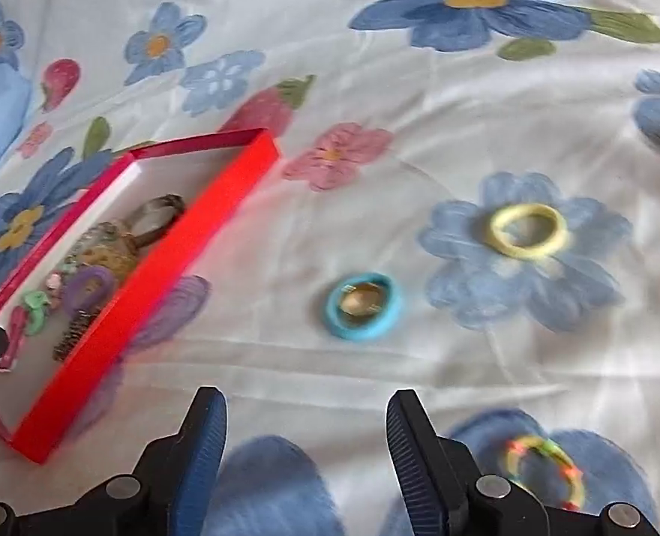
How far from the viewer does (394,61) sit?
15.40 inches

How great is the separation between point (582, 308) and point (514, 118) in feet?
0.509

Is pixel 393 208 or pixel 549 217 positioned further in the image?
pixel 393 208

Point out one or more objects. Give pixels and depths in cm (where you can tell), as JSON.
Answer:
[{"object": "blue hair tie", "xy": [361, 306]}, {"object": "red box", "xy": [157, 291], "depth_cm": 27.7}]

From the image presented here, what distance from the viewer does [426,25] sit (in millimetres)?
432

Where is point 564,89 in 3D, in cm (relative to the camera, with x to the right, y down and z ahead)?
(17.3, -13.1, 29.0)

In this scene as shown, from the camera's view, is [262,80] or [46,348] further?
[262,80]

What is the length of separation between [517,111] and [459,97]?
5.0cm

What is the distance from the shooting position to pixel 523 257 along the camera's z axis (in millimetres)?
213

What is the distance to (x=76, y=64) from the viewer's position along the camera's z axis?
2.105 feet

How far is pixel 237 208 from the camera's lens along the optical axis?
1.078 ft

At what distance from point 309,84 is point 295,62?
2.63 inches

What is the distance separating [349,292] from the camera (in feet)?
0.767

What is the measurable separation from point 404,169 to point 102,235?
28.1 cm

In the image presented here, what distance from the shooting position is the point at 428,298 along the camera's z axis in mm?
216

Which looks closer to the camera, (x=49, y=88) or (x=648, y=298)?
(x=648, y=298)

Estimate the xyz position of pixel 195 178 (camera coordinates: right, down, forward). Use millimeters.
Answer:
(-117, -79, 387)

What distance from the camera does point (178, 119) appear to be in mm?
512
